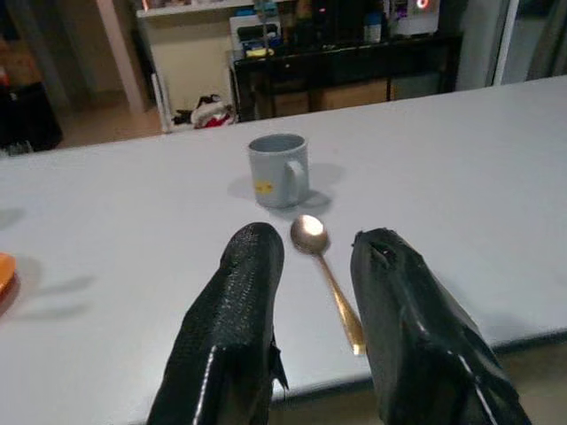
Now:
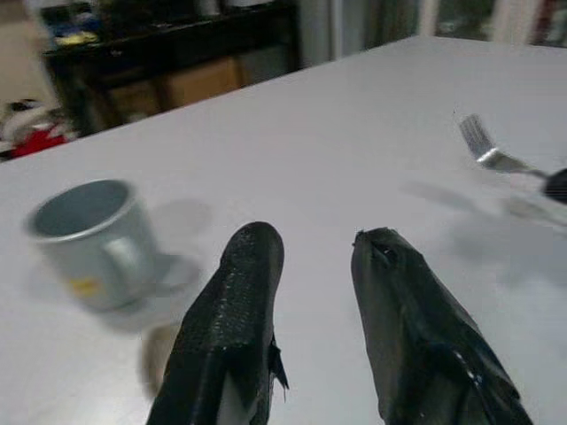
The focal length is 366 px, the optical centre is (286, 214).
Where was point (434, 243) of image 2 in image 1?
[509, 217]
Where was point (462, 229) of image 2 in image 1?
[537, 213]
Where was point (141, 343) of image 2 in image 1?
[290, 226]
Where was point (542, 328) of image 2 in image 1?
out of view
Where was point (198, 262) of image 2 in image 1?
[329, 196]
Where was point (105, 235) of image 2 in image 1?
[289, 157]
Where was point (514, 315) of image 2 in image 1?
[553, 264]
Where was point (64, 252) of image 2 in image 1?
[264, 162]
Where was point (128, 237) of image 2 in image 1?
[298, 163]
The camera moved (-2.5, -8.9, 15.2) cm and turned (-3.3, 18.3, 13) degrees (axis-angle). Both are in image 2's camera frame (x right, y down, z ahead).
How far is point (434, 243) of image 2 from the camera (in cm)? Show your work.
Same point in image 1: (509, 217)
Lens distortion: small
With the camera's turn undone = (509, 217) rotated by (3.3, -18.3, -13) degrees = (366, 165)
Parallax in y = 165 - 243 = -78 px
Pixels from centre = 165 - 214 = -49 px
Depth = (focal length * move down - pixels from centre * move ahead) / parallax = (366 * (-8.9) - (-49) * 15.2) / (-78) = (-3257.4 - (-744.8)) / (-78) = -2512.6 / (-78) = 32.2 cm
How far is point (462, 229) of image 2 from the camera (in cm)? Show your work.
Same point in image 1: (537, 213)
Lens distortion: small
With the camera's turn undone = (537, 213) rotated by (3.3, -18.3, -13) degrees = (386, 157)
Parallax in x = 386 - 462 = -76 px
Pixels from centre = 386 - 286 = 100 px
Depth = (focal length * move right - pixels from centre * move ahead) / parallax = (366 * (-2.5) - 100 * 15.2) / (-76) = (-915 - 1520) / (-76) = -2435 / (-76) = 32.0 cm
